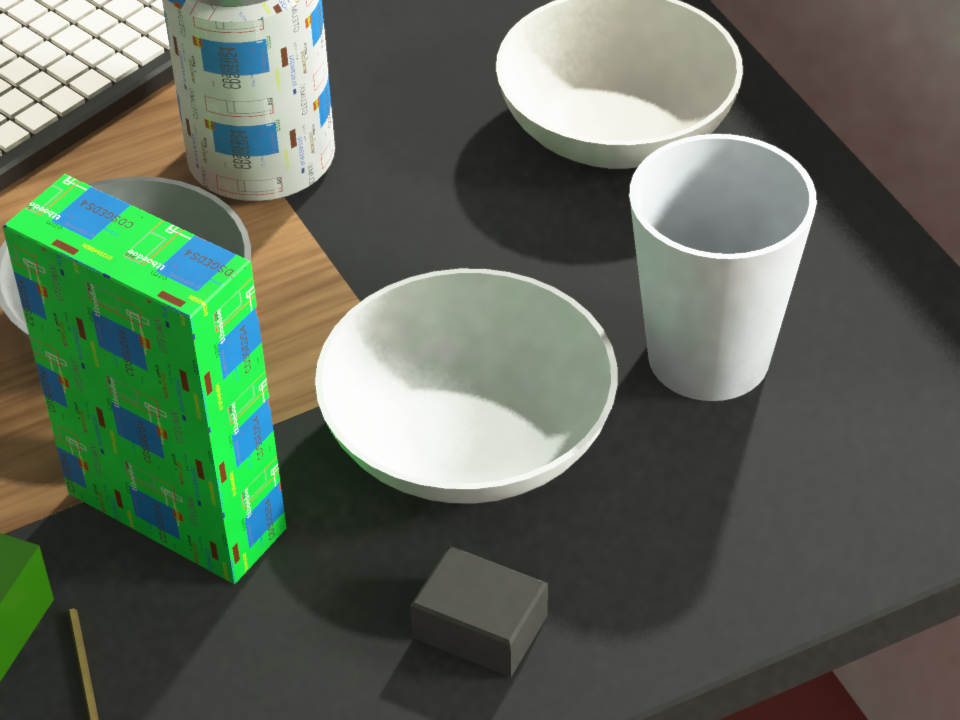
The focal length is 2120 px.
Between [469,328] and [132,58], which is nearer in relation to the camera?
[469,328]

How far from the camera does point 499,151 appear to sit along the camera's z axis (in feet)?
3.692

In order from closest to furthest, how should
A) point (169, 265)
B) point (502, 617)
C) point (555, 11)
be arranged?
1. point (169, 265)
2. point (502, 617)
3. point (555, 11)

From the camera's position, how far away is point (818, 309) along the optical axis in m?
1.039

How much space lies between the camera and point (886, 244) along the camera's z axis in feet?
3.512

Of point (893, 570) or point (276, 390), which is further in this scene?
point (276, 390)

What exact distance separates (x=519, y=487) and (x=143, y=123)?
13.93 inches

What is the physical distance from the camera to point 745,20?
4.606 feet

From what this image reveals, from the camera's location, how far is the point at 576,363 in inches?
38.89

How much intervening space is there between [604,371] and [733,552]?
102 millimetres

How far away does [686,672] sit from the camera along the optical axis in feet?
2.928

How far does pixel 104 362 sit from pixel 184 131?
0.822 ft

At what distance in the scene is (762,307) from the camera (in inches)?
37.37

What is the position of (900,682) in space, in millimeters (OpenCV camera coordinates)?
(303, 232, 1527)

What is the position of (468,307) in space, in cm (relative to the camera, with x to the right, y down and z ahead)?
(-0.5, -2.5, 101.0)

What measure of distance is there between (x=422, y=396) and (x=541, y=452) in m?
0.066

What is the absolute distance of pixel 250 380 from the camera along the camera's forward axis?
86.7 cm
